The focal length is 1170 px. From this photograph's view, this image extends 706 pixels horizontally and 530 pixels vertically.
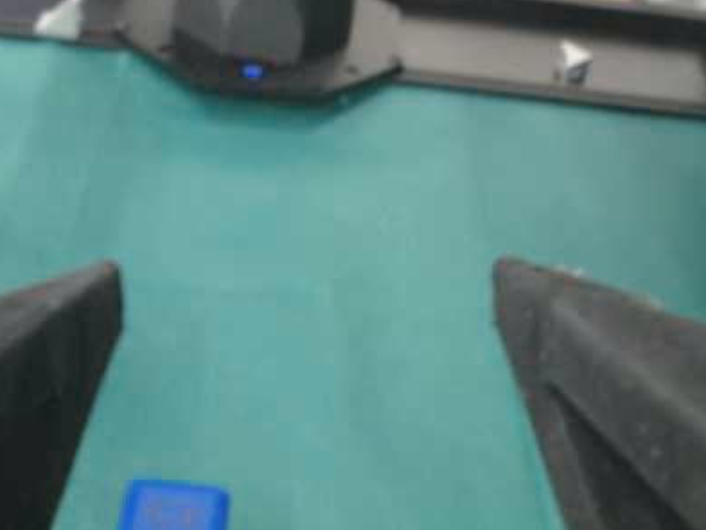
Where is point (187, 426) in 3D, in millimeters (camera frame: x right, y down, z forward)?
(-75, 73, 531)

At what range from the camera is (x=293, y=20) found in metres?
0.752

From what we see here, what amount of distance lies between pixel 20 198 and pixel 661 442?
580 millimetres

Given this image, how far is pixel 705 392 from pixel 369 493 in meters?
0.432

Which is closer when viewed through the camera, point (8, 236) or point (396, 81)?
point (8, 236)

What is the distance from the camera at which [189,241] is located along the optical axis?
63.8 centimetres

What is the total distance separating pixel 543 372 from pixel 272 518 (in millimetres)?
378

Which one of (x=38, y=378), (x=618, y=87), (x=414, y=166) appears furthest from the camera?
(x=618, y=87)

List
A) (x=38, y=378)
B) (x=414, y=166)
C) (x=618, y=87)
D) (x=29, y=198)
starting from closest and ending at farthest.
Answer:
(x=38, y=378), (x=29, y=198), (x=414, y=166), (x=618, y=87)

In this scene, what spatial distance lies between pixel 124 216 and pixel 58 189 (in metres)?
0.043

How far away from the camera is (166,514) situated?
1.446 feet

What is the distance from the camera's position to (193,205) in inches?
26.11

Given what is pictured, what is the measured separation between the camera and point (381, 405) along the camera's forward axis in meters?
0.566

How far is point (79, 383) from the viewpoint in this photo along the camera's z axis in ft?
0.461

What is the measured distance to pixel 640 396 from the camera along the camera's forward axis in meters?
0.106

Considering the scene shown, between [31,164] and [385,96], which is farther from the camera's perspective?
[385,96]

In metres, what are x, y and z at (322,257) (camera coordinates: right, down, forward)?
(-0.017, -0.004, 0.646)

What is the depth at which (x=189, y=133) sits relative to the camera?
0.719m

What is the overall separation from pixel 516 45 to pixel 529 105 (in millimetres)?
77

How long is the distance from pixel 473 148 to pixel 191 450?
31.7cm

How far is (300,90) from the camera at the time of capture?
744 mm

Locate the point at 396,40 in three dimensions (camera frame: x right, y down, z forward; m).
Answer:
(0.030, -0.155, 0.806)

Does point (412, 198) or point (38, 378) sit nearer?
point (38, 378)
